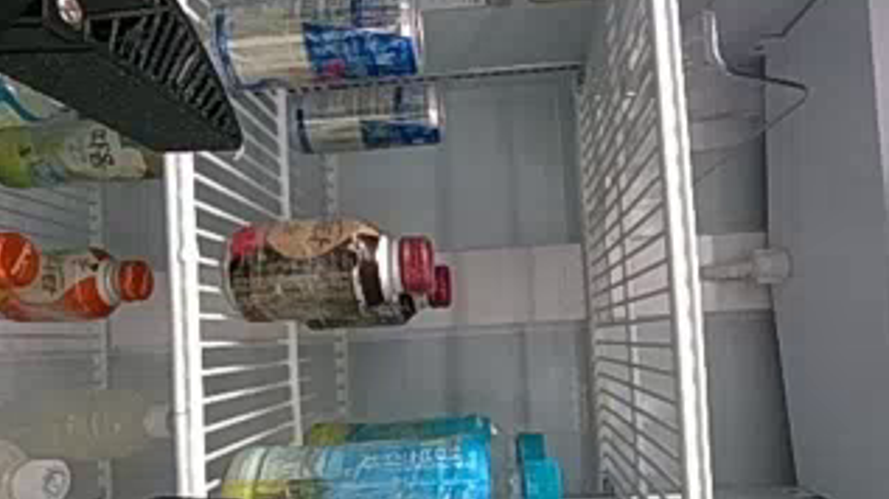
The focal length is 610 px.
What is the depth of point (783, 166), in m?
0.605
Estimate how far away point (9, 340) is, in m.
0.600
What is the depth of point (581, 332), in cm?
67.8
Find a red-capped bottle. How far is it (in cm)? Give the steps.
Location: (82, 284)
Edge pixels: (68, 250), (76, 319)
Size in the image = sqrt((76 - 68)**2 + (319 - 250)**2) = 69 px
Physical size ~ 6.2 cm
Depth = focal length * physical size / size in the image = 610 * 6.2 / 69 = 54.8 cm
